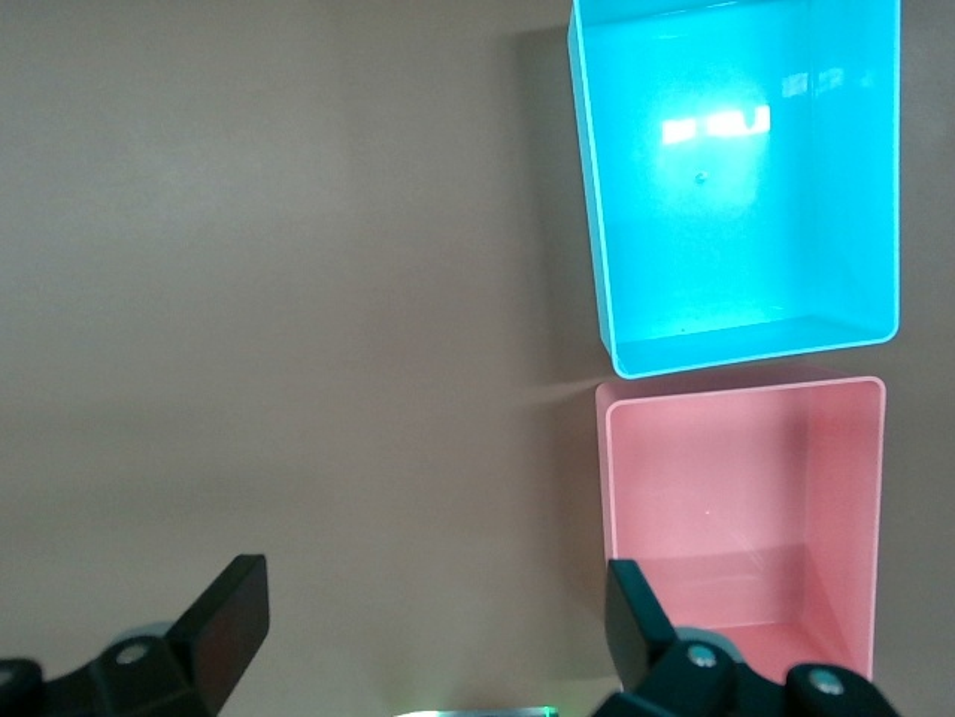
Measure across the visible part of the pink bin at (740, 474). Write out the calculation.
Actual size: about 24.7 cm
Opposite edges: (605, 530), (878, 519)
Size in the image = sqrt((878 - 605)^2 + (530 - 519)^2) = 273 px
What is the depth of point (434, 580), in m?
0.636
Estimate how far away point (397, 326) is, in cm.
58.2
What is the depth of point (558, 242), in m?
0.566
